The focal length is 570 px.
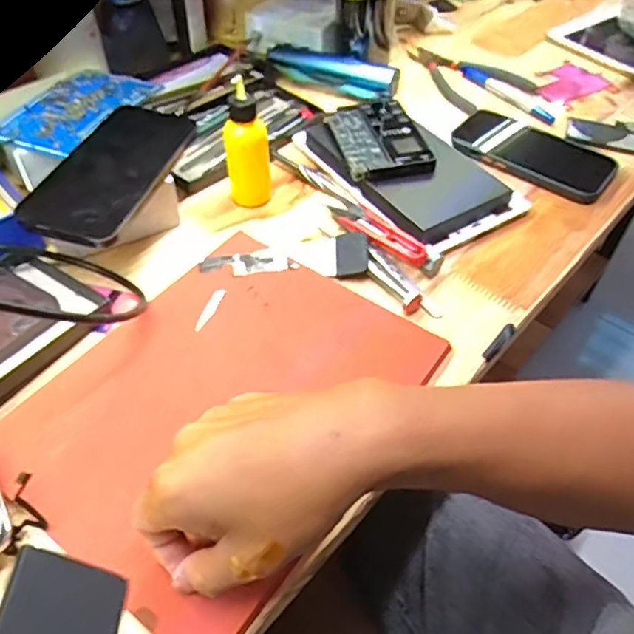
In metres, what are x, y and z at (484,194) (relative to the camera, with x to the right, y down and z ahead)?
(0.143, -0.104, 0.490)

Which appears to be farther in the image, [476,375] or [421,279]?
[421,279]

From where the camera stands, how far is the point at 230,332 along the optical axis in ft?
1.331

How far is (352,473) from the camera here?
24.2cm

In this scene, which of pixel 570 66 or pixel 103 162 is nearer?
pixel 103 162

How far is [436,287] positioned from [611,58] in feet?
1.241

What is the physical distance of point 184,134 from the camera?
1.574 feet

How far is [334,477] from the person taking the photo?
241 mm

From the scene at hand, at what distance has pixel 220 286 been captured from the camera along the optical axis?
428mm

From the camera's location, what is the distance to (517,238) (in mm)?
473

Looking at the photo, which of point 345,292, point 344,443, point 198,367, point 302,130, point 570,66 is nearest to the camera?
point 344,443

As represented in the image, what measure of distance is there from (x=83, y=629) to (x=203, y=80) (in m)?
0.536

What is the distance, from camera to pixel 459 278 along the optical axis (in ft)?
1.460

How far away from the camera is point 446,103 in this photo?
23.60 inches

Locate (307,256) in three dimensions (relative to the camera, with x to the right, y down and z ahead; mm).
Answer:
(-8, -48, 450)

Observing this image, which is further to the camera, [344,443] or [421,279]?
[421,279]

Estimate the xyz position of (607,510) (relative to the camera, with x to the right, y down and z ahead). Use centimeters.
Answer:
(15.2, 10.1, 30.0)

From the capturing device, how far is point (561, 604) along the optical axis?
44.1 cm

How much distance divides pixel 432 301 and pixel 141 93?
325mm

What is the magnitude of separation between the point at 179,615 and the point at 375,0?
572 millimetres

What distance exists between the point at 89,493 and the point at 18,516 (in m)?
0.037

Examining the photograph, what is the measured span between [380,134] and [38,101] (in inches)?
11.91

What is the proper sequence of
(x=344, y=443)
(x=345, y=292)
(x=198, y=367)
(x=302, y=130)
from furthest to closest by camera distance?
(x=302, y=130)
(x=345, y=292)
(x=198, y=367)
(x=344, y=443)
